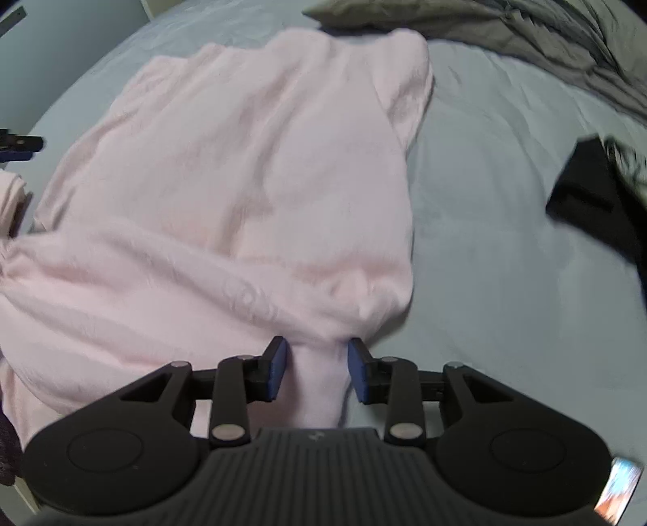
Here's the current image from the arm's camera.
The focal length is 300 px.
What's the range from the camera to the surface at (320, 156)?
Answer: 23.0 cm
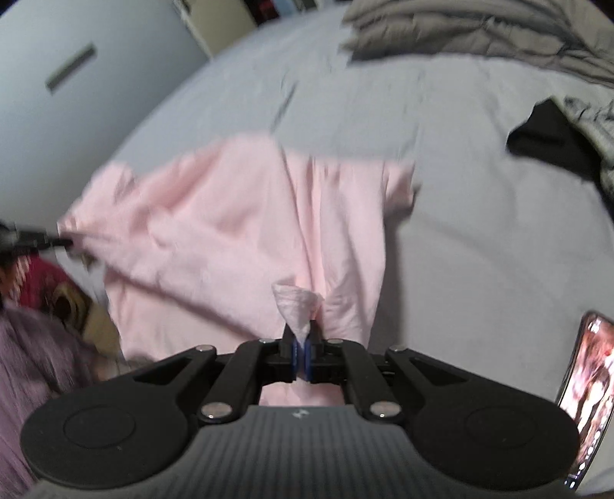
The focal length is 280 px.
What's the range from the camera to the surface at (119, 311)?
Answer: 36.6 cm
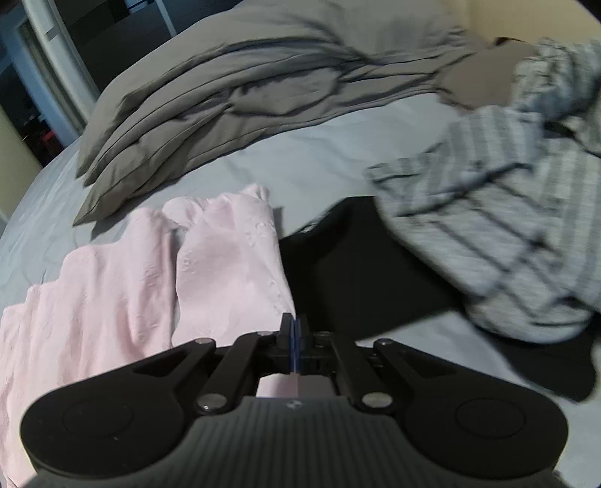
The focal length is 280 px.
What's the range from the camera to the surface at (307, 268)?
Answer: 25.5 cm
